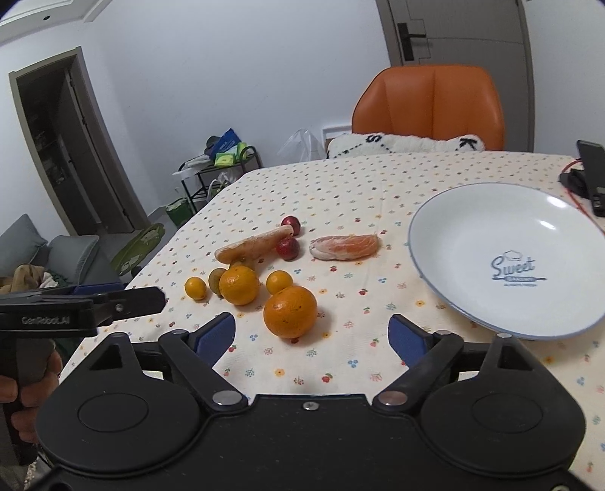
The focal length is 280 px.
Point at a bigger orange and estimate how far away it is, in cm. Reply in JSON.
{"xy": [290, 312], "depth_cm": 20.4}
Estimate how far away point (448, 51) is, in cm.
114.2
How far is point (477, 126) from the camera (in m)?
0.581
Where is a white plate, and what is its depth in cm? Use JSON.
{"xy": [509, 254], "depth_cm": 22.1}
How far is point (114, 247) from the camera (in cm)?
238.4
